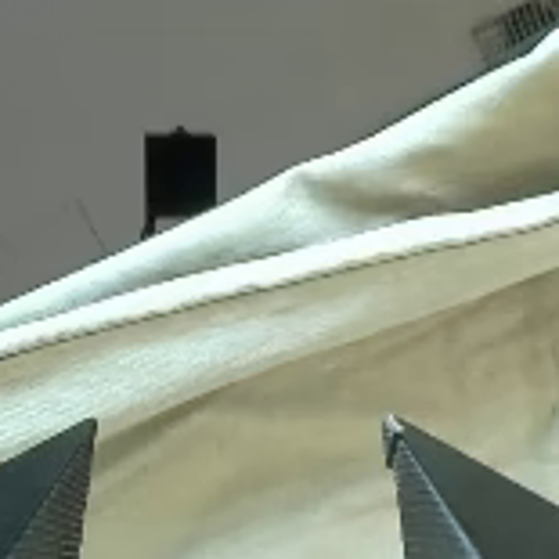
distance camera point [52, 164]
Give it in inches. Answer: About 10.2 in
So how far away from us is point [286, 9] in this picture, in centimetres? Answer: About 26.1 cm
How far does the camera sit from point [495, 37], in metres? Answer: About 0.269 m
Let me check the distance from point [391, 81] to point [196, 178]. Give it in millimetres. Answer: About 66 mm
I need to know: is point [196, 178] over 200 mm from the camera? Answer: Yes
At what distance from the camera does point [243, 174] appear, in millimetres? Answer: About 265 mm
